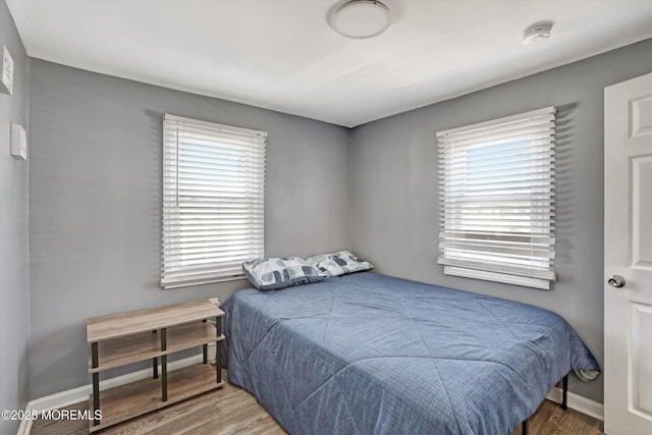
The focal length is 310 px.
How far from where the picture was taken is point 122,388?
2.29 m

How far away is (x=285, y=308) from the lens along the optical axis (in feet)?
7.48

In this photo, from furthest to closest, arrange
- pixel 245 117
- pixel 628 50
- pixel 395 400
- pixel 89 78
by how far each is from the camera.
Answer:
1. pixel 245 117
2. pixel 89 78
3. pixel 628 50
4. pixel 395 400

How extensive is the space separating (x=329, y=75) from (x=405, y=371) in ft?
6.78

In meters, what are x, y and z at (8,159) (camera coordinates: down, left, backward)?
(-0.30, 1.63, -1.62)

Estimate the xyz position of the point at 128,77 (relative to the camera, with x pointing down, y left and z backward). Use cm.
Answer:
(-107, 151, -240)

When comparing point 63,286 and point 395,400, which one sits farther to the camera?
point 63,286

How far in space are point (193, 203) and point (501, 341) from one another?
2.44m

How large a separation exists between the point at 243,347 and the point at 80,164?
1.78 metres

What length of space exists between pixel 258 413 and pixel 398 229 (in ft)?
6.85

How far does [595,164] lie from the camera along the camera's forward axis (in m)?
2.07

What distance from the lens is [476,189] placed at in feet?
8.73

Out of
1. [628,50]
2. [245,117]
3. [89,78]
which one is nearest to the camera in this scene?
[628,50]

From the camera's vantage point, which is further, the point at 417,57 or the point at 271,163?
the point at 271,163

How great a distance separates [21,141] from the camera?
1775mm

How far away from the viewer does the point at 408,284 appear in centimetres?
296

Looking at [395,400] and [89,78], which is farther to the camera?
[89,78]

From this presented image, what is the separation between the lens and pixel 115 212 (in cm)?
238

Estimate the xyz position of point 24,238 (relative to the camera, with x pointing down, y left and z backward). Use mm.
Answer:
(134, 1893, -1979)

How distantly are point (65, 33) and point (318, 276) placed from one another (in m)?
2.48

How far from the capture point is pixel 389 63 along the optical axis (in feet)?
7.25

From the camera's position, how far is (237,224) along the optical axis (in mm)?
2965

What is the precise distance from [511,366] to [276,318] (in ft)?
4.52
